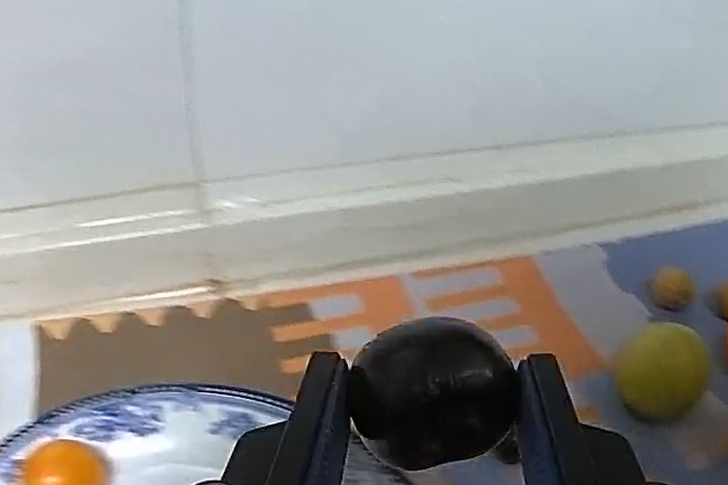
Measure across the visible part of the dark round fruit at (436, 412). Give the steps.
Real size ≈ 2.6 cm
Endpoints: (425, 319), (443, 464)
Size in the image = sqrt((443 - 425)^2 + (464 - 319)^2) = 146 px
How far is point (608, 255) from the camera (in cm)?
43.5
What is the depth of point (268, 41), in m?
0.34
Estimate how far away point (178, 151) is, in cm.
35.4
